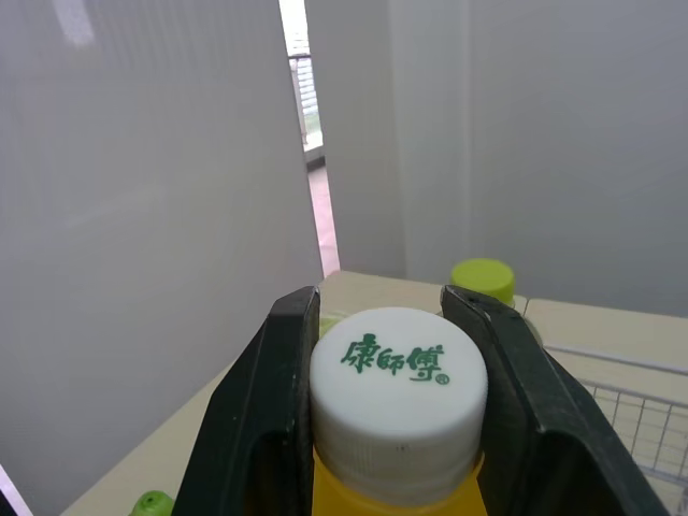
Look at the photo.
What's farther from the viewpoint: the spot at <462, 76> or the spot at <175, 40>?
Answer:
the spot at <462, 76>
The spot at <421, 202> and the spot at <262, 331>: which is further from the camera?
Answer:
the spot at <421, 202>
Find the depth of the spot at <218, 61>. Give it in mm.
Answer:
688 mm
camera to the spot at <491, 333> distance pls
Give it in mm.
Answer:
75 mm
